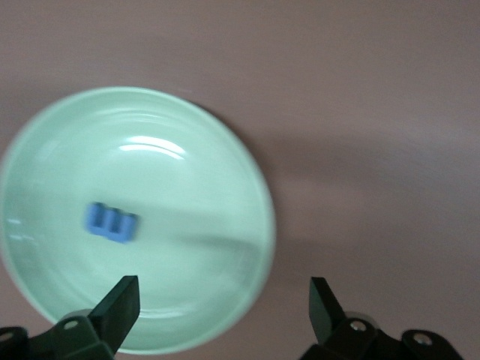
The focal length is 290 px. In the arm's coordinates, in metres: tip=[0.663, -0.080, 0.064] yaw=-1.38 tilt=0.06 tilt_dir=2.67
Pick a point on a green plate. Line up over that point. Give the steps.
Green plate: at (140, 151)
Going straight down, the gripper lands at: (232, 253)
Gap right in the picture ≈ -0.067 m
Gap up in the picture ≈ 0.078 m
Picture right, in the arm's axes = (cos(yaw), sin(yaw)) = (cos(-1.38), sin(-1.38)) = (0.190, -0.982)
Picture up, in the arm's axes = (-sin(yaw), cos(yaw)) = (0.982, 0.190)
Move = gap right · picture right + gap up · picture up = -0.067 · (0.190, -0.982) + 0.078 · (0.982, 0.190) = (0.064, 0.081) m
Goal = tip + move = (0.663, -0.080) + (0.064, 0.081) = (0.727, 0.001) m
Distance to move = √(0.064² + 0.081²) = 0.103 m
Lined up already (within 0.02 m)? 0.103 ≥ 0.02, so no
